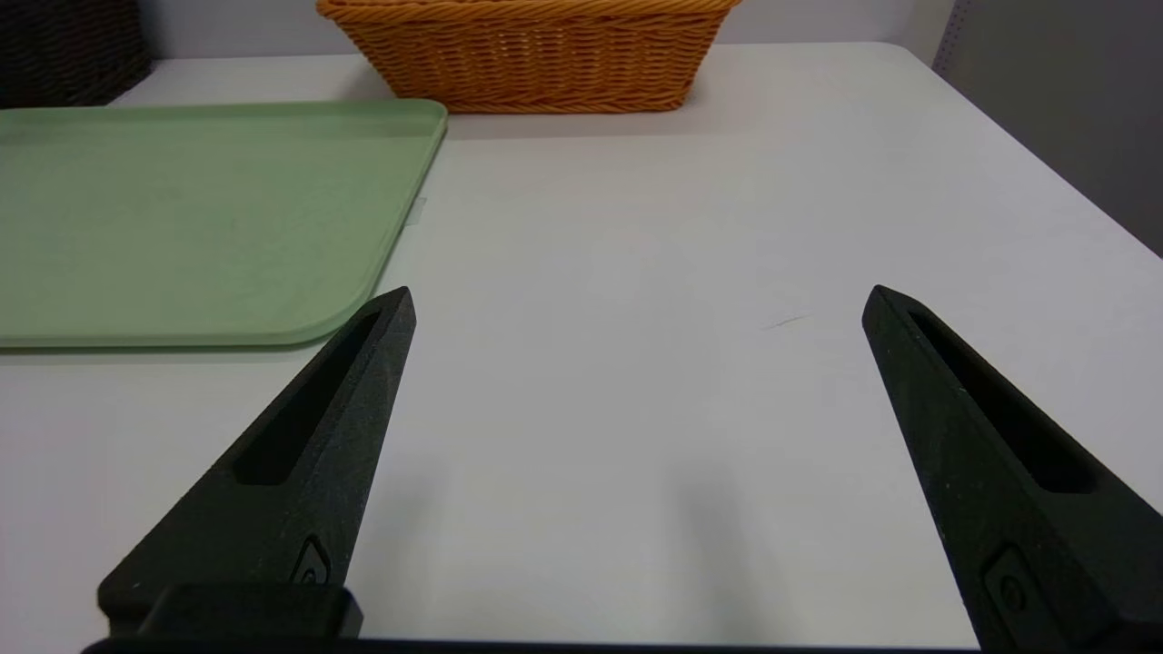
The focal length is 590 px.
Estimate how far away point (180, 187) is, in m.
0.371
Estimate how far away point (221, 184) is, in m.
0.371
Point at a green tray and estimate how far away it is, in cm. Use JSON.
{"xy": [203, 219], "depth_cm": 34.3}
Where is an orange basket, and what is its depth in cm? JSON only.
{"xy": [486, 55], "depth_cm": 41.0}
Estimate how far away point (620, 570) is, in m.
0.184
